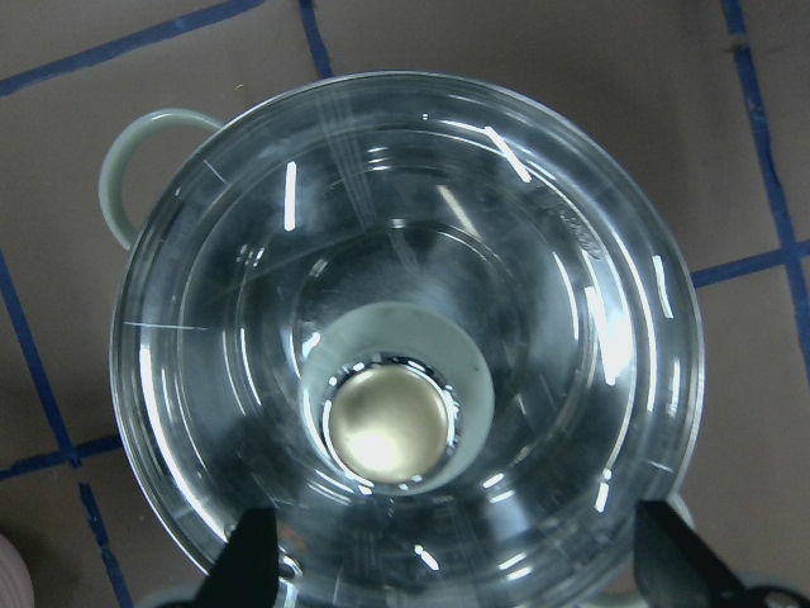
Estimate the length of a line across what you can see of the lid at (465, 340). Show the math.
True size: about 24.0 cm
Endpoints: (110, 340), (701, 340)
Size in pixels = 701 - 110 = 591 px
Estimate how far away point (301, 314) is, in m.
0.32
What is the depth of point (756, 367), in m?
0.37
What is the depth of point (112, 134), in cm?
36.7
